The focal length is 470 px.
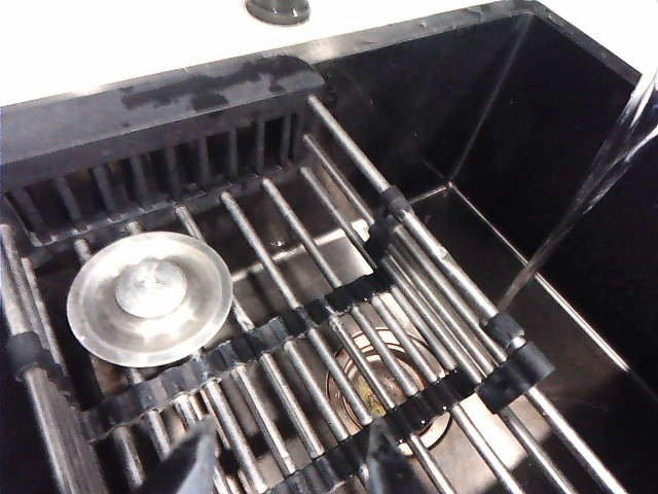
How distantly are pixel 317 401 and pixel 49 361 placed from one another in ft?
0.421

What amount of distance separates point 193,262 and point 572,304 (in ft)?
1.256

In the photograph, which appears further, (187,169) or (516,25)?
(516,25)

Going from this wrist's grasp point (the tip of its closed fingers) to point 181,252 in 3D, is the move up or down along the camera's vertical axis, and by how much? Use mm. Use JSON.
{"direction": "up", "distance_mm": 35}

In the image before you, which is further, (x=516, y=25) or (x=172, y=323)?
(x=516, y=25)

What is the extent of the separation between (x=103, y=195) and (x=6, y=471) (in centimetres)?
16.0

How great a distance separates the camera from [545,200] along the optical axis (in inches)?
18.11

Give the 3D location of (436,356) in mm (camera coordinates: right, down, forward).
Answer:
(61, 67, 288)

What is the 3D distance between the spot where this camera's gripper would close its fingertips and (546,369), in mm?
158

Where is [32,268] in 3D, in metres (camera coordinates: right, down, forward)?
(-0.177, 0.011, 0.271)

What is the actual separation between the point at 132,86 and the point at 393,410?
0.234 m

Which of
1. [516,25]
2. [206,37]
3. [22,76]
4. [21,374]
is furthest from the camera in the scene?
[516,25]

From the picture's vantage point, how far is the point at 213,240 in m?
0.357

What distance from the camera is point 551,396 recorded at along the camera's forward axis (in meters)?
0.422

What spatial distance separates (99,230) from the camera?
0.290 meters

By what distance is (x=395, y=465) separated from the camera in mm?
80

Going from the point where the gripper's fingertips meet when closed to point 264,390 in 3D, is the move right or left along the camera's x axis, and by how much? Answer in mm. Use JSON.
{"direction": "left", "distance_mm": 32}

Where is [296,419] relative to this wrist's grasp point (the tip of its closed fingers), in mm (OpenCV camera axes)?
(-12, 52, 151)

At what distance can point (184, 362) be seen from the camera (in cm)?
25.4

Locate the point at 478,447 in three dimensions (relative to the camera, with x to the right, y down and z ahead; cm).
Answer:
(7.7, 10.8, 25.5)

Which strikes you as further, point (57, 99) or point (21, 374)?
point (57, 99)

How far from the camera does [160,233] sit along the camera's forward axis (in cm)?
28.6

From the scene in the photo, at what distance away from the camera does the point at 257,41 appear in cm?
32.6

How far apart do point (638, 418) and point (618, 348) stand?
6.4cm

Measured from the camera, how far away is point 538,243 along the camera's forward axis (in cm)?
48.4

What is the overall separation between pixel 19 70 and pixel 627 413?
534 mm

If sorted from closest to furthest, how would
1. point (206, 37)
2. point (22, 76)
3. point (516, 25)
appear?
point (22, 76)
point (206, 37)
point (516, 25)
